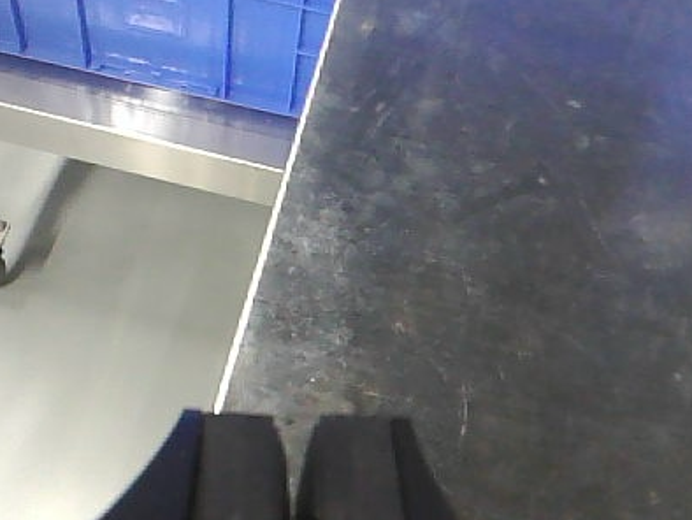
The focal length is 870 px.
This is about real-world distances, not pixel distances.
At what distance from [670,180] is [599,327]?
2.83 inches

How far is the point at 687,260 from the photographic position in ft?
1.000

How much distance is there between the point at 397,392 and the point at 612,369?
6.8cm

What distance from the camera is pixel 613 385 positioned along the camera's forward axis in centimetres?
27.4

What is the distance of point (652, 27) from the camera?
1.207 ft

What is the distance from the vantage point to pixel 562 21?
1.189 ft

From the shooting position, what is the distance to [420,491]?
0.106m

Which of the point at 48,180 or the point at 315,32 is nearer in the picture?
the point at 315,32

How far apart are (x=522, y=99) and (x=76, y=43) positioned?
1.984ft

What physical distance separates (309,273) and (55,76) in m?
0.657

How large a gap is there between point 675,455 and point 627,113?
0.443 ft

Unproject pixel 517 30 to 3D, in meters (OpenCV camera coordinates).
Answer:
(0.067, -0.090, 0.356)

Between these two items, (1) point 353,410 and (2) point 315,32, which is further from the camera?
(2) point 315,32

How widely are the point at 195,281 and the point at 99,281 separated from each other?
0.443 ft

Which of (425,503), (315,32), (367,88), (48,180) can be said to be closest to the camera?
(425,503)

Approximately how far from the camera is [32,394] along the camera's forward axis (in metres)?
1.096

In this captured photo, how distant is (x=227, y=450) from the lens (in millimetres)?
109

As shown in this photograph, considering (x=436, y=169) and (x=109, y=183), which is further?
(x=109, y=183)

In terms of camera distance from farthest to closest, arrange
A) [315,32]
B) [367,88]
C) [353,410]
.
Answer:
[315,32]
[367,88]
[353,410]

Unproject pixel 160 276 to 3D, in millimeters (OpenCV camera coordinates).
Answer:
(-263, 23, 1223)

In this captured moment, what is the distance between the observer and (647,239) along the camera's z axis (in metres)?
0.307

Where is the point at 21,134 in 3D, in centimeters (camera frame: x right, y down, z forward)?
(-31.7, -12.4, 83.9)

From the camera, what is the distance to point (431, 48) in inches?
13.51
